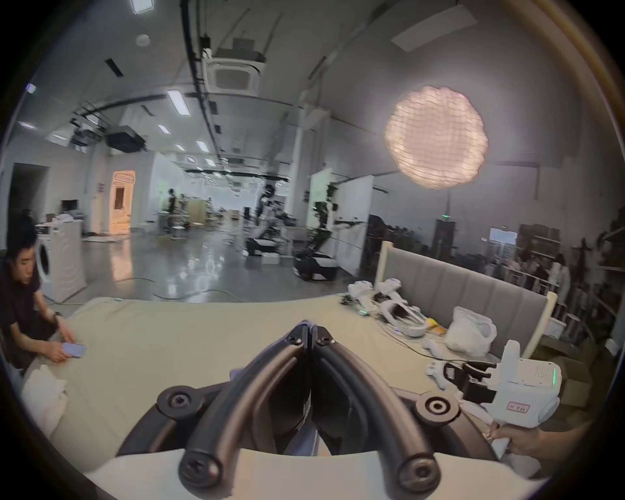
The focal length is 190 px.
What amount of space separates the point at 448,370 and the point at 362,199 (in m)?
2.79

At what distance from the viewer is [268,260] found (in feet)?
11.50

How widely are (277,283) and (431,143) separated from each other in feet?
8.15

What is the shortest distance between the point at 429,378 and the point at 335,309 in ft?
2.10

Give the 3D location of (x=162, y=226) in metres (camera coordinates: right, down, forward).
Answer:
(-5.028, -0.814, 4.788)

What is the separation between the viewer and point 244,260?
3.62 meters

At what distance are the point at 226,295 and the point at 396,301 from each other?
188.8 cm

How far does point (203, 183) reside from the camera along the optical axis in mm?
5863

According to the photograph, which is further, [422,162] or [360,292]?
[422,162]

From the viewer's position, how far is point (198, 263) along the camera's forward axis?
3.08 meters

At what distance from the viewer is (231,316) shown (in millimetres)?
819

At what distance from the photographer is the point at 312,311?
39.09 inches

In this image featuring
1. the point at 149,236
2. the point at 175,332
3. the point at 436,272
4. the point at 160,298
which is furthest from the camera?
the point at 149,236

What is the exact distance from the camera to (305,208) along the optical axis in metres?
5.92

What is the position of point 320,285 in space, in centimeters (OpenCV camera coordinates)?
(11.5, 51.3, 268.0)

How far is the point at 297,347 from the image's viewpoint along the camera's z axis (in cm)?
8.5

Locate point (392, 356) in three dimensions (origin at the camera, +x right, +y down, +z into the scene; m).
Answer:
(0.326, 0.434, 0.633)

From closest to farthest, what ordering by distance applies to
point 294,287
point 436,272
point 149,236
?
point 436,272 → point 294,287 → point 149,236

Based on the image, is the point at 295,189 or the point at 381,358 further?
the point at 295,189

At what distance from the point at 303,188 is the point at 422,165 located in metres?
4.86

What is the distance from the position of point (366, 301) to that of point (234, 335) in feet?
2.35

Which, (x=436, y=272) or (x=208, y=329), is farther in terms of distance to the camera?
(x=436, y=272)

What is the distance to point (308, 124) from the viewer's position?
4.17 metres
